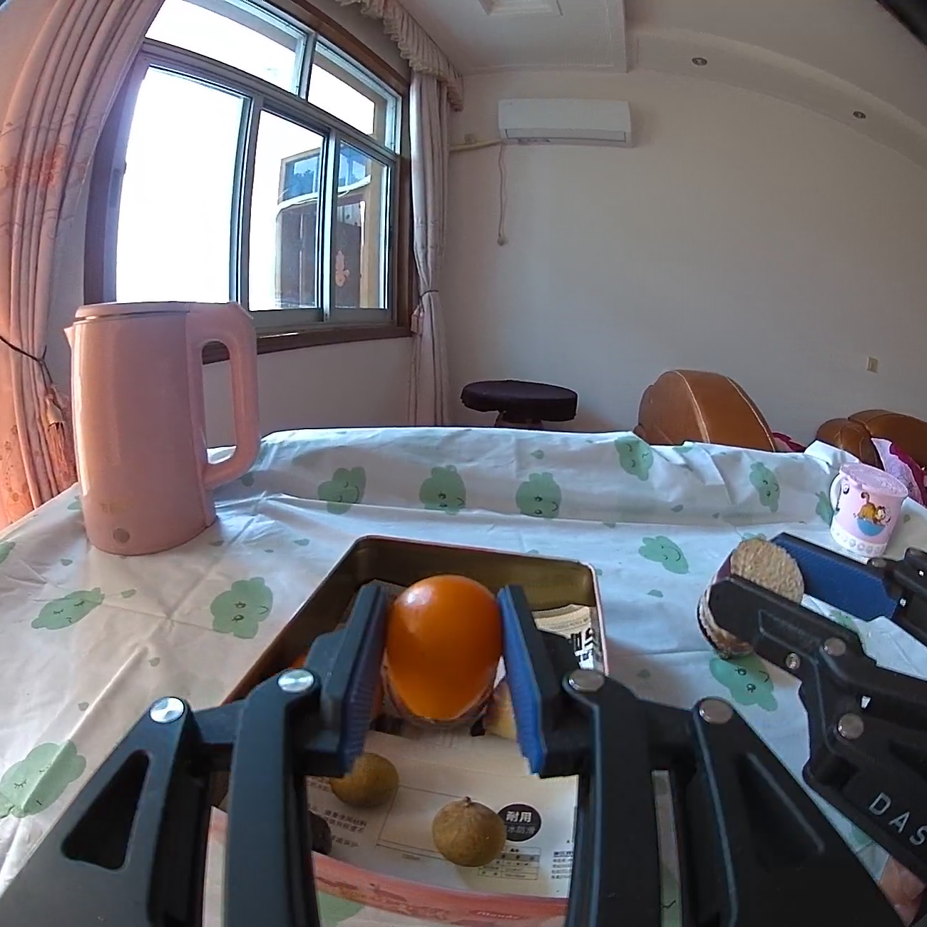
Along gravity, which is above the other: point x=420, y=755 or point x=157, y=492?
point x=157, y=492
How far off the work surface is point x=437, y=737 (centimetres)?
0.0 centimetres
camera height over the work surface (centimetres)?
17.8 centimetres
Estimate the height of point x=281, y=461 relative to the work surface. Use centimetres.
3.8 centimetres
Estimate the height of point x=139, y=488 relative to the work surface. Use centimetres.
5.6 centimetres
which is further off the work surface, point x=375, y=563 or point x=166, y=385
point x=166, y=385
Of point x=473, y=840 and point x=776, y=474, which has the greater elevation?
point x=776, y=474
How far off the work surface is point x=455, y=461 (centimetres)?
4.0 centimetres
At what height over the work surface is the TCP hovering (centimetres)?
9.7 centimetres
